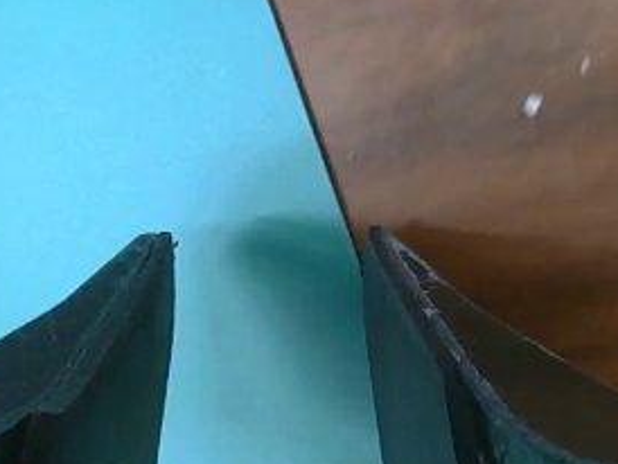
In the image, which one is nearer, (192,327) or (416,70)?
(416,70)

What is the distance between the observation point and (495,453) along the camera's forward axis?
0.07 meters

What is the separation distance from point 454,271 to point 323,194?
26mm

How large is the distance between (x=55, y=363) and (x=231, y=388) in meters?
0.08

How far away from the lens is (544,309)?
0.477 ft

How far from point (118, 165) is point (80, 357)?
8.6 cm

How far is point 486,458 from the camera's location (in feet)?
0.23

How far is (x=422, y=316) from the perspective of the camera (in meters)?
0.11

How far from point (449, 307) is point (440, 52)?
52 mm

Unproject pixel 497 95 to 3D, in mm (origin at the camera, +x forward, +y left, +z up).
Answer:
(142, -30, 22)

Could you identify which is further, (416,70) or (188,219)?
(188,219)

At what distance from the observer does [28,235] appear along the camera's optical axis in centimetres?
18.5

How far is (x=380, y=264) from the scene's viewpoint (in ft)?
0.44

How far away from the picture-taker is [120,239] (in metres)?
0.18

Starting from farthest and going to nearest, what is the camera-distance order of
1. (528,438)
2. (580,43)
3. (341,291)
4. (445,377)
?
(341,291)
(580,43)
(445,377)
(528,438)

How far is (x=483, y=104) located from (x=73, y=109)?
8.2 centimetres

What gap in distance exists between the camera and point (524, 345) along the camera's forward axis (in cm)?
9.8

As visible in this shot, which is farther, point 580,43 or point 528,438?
point 580,43

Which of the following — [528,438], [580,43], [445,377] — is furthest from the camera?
[580,43]

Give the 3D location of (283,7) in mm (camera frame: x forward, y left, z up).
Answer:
(155, 5, 40)

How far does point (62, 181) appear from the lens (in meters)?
0.18

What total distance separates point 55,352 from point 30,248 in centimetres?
9.8

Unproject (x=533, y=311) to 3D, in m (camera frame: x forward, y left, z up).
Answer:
(0.146, -0.036, -0.013)
